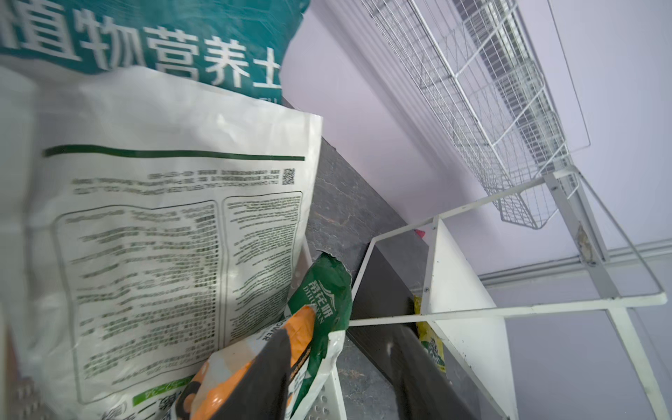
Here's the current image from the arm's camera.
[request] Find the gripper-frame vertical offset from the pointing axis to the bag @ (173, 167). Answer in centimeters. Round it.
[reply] It's 5 centimeters up.
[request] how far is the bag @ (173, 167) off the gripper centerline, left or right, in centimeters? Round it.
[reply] Left: 9 centimeters.
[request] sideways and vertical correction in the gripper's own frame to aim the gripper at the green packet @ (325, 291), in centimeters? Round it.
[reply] Left: 1 centimeter and down: 9 centimeters.
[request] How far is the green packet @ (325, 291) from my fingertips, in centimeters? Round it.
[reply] Roughly 14 centimeters.
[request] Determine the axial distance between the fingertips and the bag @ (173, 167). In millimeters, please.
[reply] Roughly 65 millimeters.
